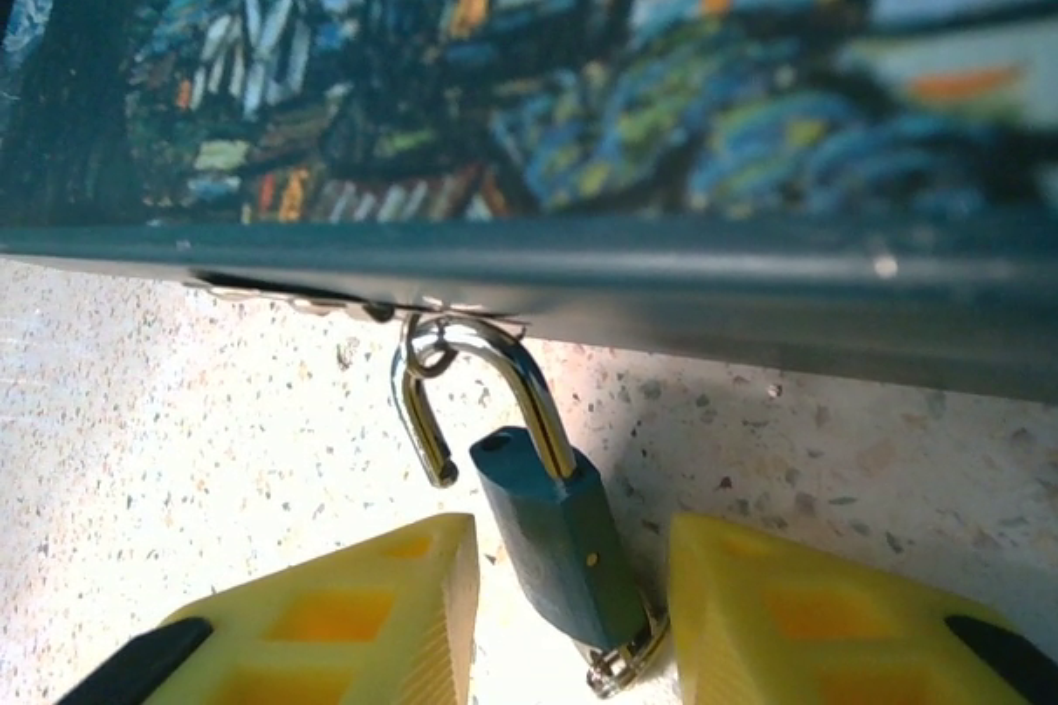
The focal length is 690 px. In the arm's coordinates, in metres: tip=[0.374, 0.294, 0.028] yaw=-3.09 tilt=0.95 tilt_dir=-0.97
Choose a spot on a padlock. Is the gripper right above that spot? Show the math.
Padlock: at (556, 548)
Where the gripper would land: (571, 547)
Offset right in the image ~ 0.003 m
Offset up in the image ~ 0.001 m
Image right, in the arm's axes = (cos(yaw), sin(yaw)) = (cos(-3.09), sin(-3.09)) = (-0.999, -0.052)
Image up, in the arm's axes = (-sin(yaw), cos(yaw)) = (0.052, -0.999)
Move = offset right * image right + offset up * image up = 0.003 * (-0.999, -0.052) + 0.001 * (0.052, -0.999) = (-0.003, -0.001) m
New position = tip + move = (0.374, 0.294) + (-0.003, -0.001) = (0.371, 0.293) m
Length of the move = sqrt((-0.003)**2 + (-0.001)**2) = 0.003 m
Lined up (within 0.02 m)? 0.003 < 0.02, so yes
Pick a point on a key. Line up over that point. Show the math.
Key: at (620, 667)
Where the gripper would land: (571, 547)
Offset right in the image ~ -0.004 m
Offset up in the image ~ -0.018 m
Image right, in the arm's axes = (cos(yaw), sin(yaw)) = (cos(-3.09), sin(-3.09)) = (-0.999, -0.052)
Image up, in the arm's axes = (-sin(yaw), cos(yaw)) = (0.052, -0.999)
Move = offset right * image right + offset up * image up = -0.004 * (-0.999, -0.052) + (-0.018) * (0.052, -0.999) = (0.003, 0.018) m
New position = tip + move = (0.374, 0.294) + (0.003, 0.018) = (0.377, 0.312) m
Length of the move = sqrt(0.003**2 + 0.018**2) = 0.018 m
Lined up before the move (within 0.02 m)? 0.018 < 0.02, so yes
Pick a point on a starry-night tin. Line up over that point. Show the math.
Starry-night tin: at (699, 60)
Where the gripper would land: (571, 547)
Offset right in the image ~ 0.048 m
Offset up in the image ~ 0.023 m
Image right, in the arm's axes = (cos(yaw), sin(yaw)) = (cos(-3.09), sin(-3.09)) = (-0.999, -0.052)
Image up, in the arm's axes = (-sin(yaw), cos(yaw)) = (0.052, -0.999)
Move = offset right * image right + offset up * image up = 0.048 * (-0.999, -0.052) + 0.023 * (0.052, -0.999) = (-0.047, -0.025) m
New position = tip + move = (0.374, 0.294) + (-0.047, -0.025) = (0.327, 0.269) m
Length of the move = sqrt((-0.047)**2 + (-0.025)**2) = 0.053 m
Lined up before the move (within 0.02 m)? 0.053 >= 0.02, so no
